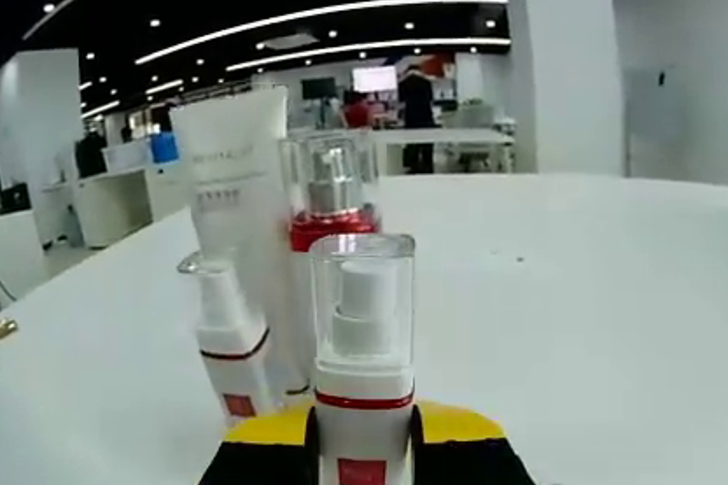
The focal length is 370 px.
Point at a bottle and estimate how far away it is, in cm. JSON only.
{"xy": [361, 270], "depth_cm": 8.9}
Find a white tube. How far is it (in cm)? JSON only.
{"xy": [228, 137], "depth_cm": 14.7}
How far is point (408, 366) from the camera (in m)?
0.095
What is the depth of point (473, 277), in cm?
37.2
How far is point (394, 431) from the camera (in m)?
0.096
